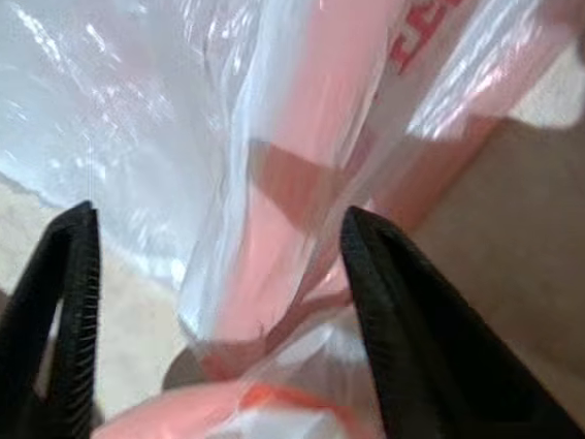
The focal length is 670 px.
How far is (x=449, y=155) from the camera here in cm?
26.7

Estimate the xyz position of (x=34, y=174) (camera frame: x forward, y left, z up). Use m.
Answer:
(0.311, 0.127, 0.023)

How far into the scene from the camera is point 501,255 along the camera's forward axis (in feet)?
0.92

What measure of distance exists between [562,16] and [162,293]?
0.20m

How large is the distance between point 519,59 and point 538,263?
0.08 meters

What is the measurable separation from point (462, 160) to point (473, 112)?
0.02 meters

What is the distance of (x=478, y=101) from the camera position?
26.3 cm

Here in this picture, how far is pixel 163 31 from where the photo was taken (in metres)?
0.26

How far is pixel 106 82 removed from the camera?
28.2 cm

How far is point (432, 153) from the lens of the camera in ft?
0.86

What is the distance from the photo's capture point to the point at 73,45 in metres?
0.28

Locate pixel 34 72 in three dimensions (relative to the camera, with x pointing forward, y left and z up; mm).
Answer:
(287, 117, 67)

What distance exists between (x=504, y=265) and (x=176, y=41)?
0.16m

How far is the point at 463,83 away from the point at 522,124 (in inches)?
1.17

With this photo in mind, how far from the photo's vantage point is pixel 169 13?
25.9 cm

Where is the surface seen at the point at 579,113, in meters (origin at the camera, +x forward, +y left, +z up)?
(0.263, -0.101, 0.038)

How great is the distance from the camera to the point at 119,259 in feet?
1.07

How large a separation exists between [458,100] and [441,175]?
0.03 meters
